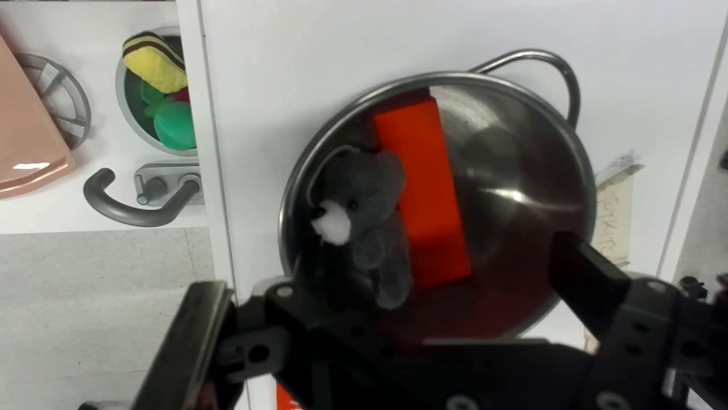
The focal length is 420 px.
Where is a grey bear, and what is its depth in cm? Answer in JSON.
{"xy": [357, 224], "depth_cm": 15.9}
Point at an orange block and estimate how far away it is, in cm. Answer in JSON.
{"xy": [405, 120], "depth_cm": 17.0}
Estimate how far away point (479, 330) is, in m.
0.177
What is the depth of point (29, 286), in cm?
114.7
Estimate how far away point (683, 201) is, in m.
0.216
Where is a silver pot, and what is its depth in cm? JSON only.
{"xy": [519, 161], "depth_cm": 18.0}
